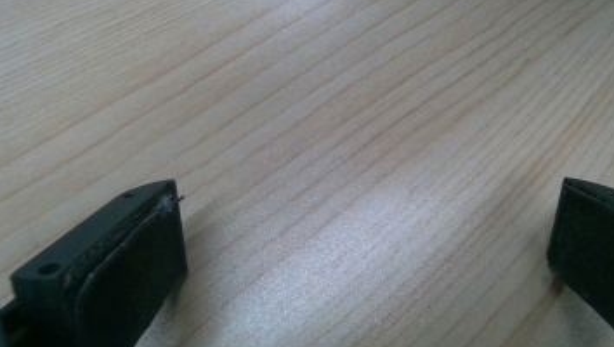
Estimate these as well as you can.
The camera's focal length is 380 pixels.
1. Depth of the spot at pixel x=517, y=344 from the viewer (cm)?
8.6 cm
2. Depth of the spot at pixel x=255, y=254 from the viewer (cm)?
10.0 cm
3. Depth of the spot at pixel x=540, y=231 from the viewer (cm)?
9.9 cm
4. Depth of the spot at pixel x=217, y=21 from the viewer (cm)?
13.9 cm
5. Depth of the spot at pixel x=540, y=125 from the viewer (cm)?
11.2 cm
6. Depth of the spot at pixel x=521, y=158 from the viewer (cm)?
10.8 cm
